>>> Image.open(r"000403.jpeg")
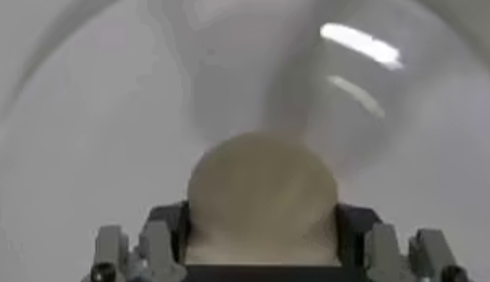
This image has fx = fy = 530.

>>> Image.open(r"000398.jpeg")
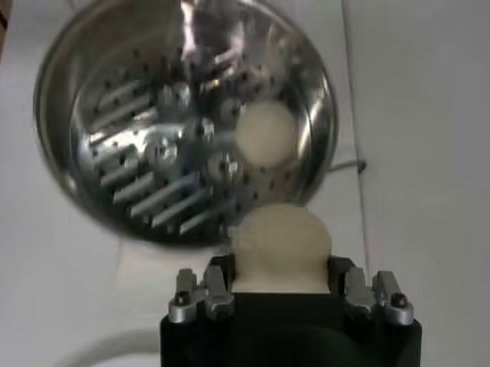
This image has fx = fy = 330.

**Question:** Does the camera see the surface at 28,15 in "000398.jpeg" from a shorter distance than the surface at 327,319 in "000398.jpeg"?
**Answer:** No.

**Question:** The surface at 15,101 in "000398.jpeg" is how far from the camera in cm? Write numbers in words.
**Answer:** Fifty-three centimetres.

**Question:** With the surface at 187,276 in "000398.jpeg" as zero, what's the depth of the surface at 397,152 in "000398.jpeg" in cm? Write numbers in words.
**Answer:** Thirty-one centimetres.

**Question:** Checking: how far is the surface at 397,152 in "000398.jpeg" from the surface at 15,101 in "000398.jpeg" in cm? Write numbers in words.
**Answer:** Fifty-nine centimetres.

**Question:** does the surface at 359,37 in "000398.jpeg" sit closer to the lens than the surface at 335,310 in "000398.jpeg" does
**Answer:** No.

